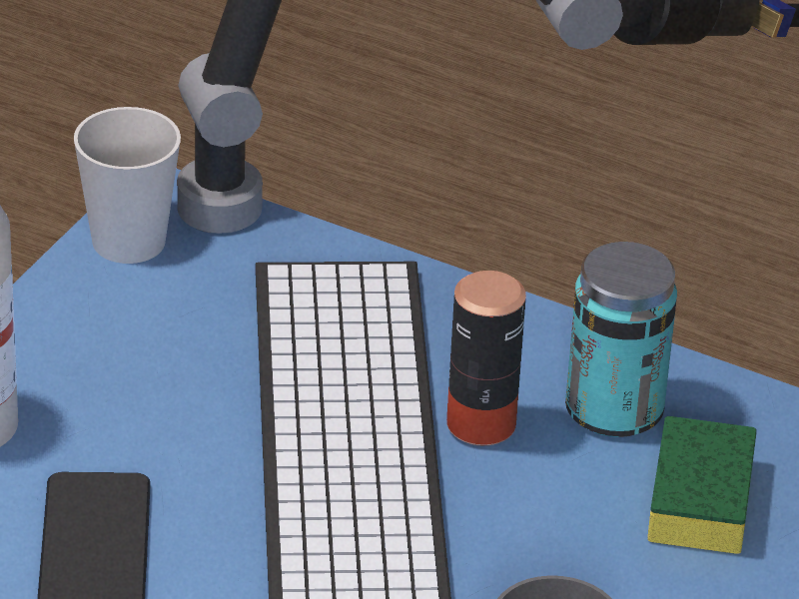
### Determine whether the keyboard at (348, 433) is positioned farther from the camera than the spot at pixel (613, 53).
No.

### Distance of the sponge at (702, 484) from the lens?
2.51 m.

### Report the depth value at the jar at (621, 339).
2.53 m.

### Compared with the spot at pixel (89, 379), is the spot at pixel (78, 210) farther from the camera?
Yes.

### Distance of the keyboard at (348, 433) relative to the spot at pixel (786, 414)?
0.34 m.

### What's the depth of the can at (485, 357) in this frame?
2.53 m.

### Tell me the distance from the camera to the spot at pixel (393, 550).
2.46 m.

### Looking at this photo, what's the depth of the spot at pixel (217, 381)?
2.63 m.

